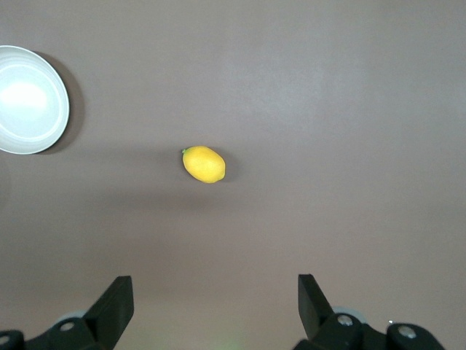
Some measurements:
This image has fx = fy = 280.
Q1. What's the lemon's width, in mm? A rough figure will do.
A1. 81 mm

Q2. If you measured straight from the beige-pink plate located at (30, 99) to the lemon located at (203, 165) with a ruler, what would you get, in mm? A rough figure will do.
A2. approx 369 mm

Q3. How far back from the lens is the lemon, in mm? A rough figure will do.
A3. Roughly 524 mm from the viewpoint.

